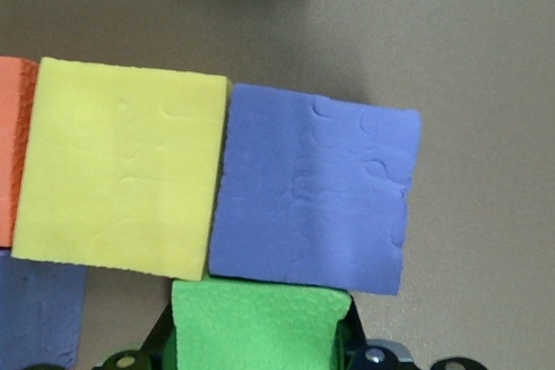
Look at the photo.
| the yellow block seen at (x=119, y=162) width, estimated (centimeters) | 6 |
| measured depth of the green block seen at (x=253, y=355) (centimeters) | 13 |
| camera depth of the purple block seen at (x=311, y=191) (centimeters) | 13 |
